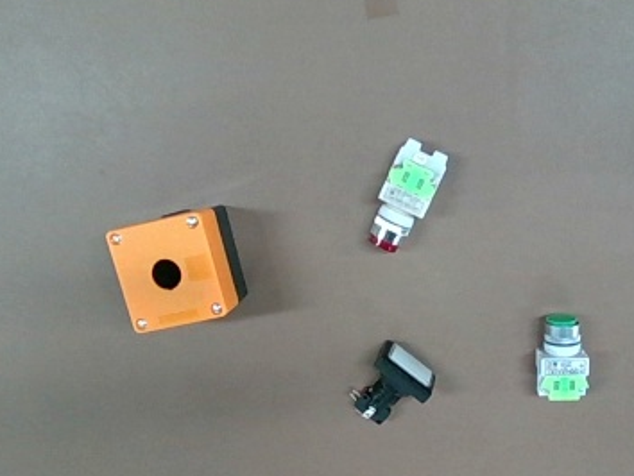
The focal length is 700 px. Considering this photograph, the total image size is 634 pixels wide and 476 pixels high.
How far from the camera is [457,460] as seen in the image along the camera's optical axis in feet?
1.839

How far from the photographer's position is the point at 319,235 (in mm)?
552

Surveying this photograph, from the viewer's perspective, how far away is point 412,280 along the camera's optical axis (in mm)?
545

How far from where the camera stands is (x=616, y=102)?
503 millimetres

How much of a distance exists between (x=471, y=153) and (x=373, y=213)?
0.290 feet

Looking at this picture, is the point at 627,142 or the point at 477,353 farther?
the point at 477,353

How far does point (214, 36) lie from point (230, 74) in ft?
0.096

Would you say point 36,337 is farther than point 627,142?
Yes

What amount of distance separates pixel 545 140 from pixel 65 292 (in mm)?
402

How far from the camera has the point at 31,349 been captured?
23.71 inches

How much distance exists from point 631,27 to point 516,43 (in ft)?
0.274

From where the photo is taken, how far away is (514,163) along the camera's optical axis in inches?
20.50

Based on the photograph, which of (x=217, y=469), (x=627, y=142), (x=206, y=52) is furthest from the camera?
(x=217, y=469)

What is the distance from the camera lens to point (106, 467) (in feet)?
1.997

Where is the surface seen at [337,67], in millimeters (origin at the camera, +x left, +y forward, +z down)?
(-17, 531, -127)

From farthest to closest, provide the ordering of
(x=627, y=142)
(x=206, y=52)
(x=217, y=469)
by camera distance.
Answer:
(x=217, y=469)
(x=206, y=52)
(x=627, y=142)

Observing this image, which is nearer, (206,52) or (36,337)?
(206,52)

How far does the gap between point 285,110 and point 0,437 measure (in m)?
0.376

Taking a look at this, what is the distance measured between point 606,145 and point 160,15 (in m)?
0.348

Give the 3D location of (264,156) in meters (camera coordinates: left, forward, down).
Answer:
(0.039, 0.550, -0.062)

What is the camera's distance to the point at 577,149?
0.512m

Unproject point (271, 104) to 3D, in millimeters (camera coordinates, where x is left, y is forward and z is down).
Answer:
(33, 543, -100)

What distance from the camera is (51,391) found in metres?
0.605
